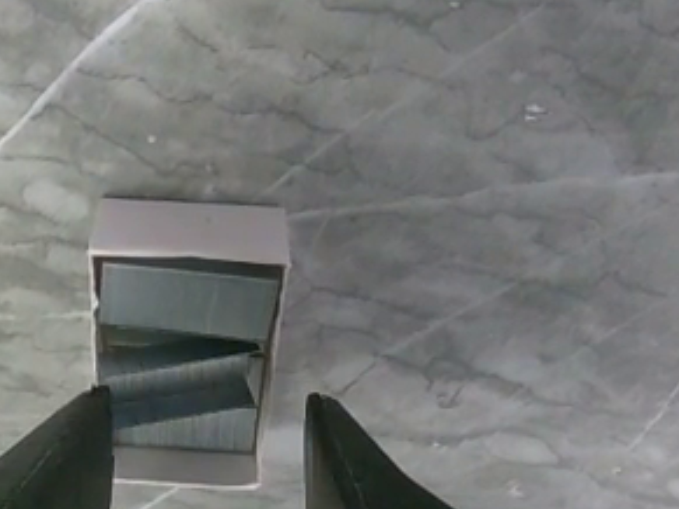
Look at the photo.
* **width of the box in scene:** 30 mm.
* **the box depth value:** 137 mm.
